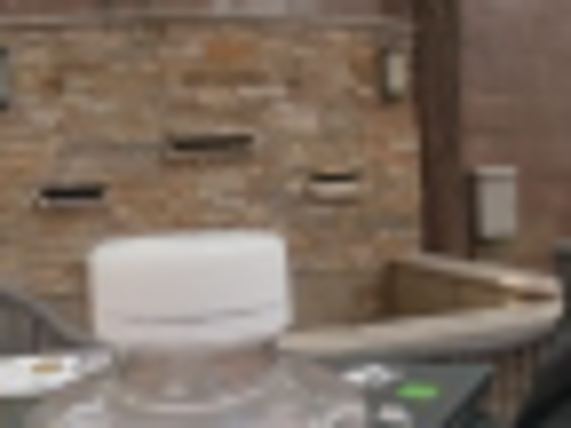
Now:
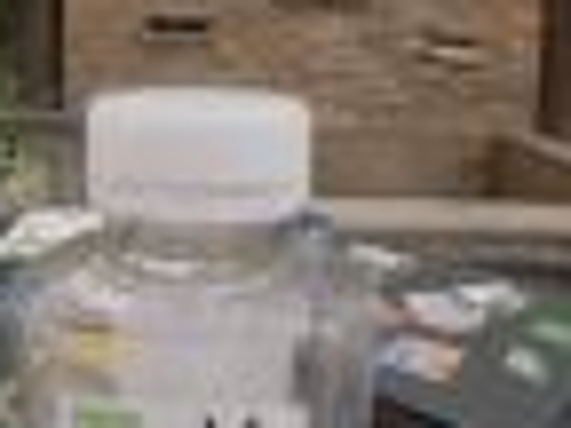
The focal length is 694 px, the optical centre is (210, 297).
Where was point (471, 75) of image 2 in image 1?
[355, 208]
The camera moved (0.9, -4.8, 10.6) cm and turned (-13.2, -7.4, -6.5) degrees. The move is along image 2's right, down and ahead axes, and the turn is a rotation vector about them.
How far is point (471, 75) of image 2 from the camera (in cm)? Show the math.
In image 1: (355, 208)
Lens distortion: too large to triangulate
Estimated depth ~ 324.0 cm
